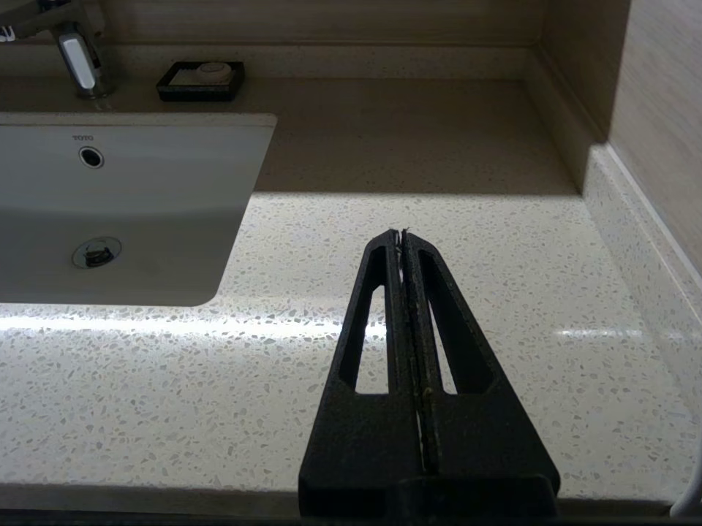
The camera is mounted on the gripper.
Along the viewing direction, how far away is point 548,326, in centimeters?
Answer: 31.4 centimeters
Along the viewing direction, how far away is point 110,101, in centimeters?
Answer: 56.9 centimeters
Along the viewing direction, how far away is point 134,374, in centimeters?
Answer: 30.4 centimeters
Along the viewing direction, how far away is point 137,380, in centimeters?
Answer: 30.1 centimeters
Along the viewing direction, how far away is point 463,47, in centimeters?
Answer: 58.3 centimeters
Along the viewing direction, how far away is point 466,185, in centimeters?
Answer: 42.8 centimeters
